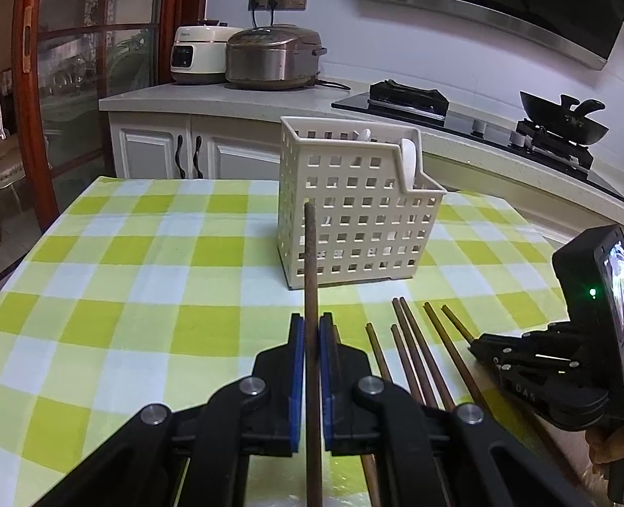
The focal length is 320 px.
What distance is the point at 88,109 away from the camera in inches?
35.52

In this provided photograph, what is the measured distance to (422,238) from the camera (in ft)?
1.010

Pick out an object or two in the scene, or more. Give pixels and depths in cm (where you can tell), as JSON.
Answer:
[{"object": "wood-framed glass door", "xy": [81, 60]}, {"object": "counter", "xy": [188, 97], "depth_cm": 74.6}, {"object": "hob", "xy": [462, 119]}, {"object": "chair", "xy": [4, 171]}]

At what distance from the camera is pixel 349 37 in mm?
994

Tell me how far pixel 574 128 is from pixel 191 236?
2.960 ft

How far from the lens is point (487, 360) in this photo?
0.235 meters

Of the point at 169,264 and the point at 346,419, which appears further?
the point at 169,264

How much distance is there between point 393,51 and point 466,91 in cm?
30.5

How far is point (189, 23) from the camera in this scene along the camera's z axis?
1084 mm

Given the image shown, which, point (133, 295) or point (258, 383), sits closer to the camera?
point (258, 383)

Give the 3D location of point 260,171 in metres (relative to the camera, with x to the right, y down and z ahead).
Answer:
(-0.129, -0.203, 0.771)

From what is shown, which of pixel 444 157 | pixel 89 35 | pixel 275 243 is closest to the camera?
pixel 275 243

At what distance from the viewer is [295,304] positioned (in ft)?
0.964

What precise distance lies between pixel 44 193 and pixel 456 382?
3.958 feet

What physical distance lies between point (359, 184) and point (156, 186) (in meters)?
0.369

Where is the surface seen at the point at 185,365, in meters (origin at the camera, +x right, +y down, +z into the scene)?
(-0.098, 0.087, 0.223)

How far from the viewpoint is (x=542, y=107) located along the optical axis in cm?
62.5

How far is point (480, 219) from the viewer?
493mm
